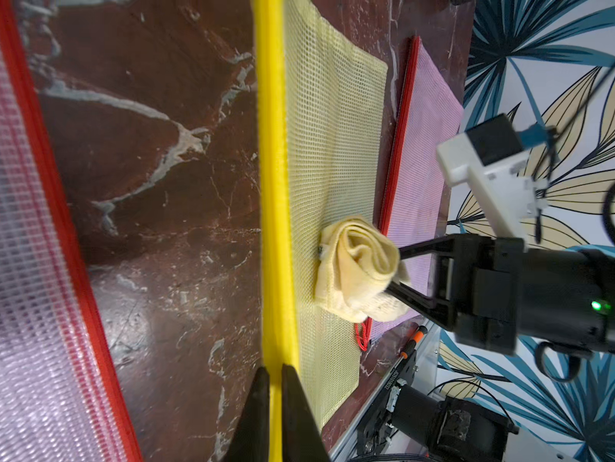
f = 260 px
Q: How far do the fingertips need to slide left or right to match up with the bunched cream cloth located at (x=357, y=268), in inches? Use signs: + is left.
A: -2.4
Q: If the hand keeps moving straight where it points, how far until the fingertips are level with the bunched cream cloth located at (x=357, y=268), in inches?
A: 3.7
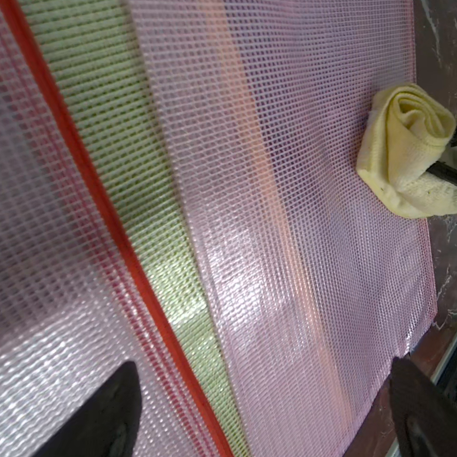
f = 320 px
Q: How far do the fingertips need to slide left or right to match up with the red zipper located at (x=192, y=383), in inches? Use signs: + is left.
A: +1.4
Q: If the hand keeps moving straight where it points, how far until the fingertips are level with the red zipper located at (x=192, y=383), in inches?
A: 1.4
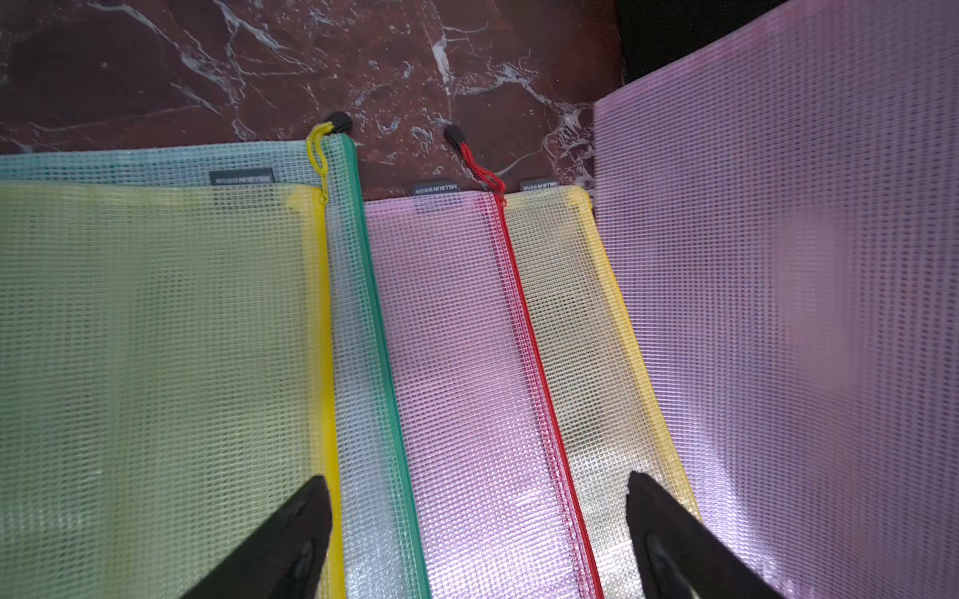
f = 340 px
Q: How far do the fingertips need to slide left or right to match up with the green zipper located at (x=386, y=363), in inches? Positive means left.
A: +2.2
Q: If the hand keeps moving straight where it points, how far until the fingertips are level with the green zipper located at (x=386, y=363), in inches?
A: 4.1
